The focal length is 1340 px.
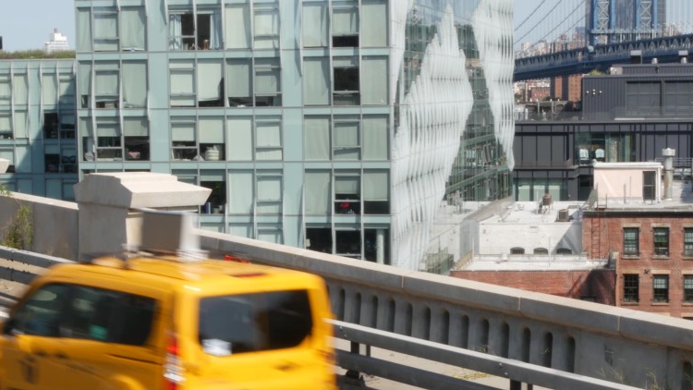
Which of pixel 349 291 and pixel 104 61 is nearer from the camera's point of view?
pixel 349 291

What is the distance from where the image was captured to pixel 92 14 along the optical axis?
52485 millimetres

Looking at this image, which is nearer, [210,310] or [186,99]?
[210,310]

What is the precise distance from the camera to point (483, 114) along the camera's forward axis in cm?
7231

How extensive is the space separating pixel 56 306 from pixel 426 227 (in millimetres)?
46851

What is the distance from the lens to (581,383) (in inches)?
384

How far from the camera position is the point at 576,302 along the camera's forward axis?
11.3 m

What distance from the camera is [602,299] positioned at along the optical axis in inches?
2846

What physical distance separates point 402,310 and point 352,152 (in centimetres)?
3739

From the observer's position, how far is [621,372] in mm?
10907

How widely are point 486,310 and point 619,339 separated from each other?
1462 mm

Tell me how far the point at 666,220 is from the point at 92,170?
3472 centimetres

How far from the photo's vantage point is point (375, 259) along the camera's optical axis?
51.6m

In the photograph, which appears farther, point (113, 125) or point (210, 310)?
point (113, 125)

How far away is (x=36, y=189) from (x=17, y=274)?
5681cm

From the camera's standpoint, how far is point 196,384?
9104 millimetres

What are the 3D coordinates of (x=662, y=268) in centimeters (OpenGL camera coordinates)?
(1756, -408, -7447)

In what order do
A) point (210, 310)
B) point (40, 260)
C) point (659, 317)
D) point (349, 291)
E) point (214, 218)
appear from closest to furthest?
point (210, 310) → point (659, 317) → point (349, 291) → point (40, 260) → point (214, 218)

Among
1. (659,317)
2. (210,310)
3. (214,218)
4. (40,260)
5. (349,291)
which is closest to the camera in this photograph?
(210,310)

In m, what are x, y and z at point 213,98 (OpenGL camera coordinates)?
(-5.14, 3.74, -51.87)

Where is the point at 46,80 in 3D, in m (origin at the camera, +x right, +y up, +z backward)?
(-16.53, 6.29, -73.70)

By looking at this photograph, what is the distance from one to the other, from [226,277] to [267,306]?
14.1 inches

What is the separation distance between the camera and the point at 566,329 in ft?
37.2
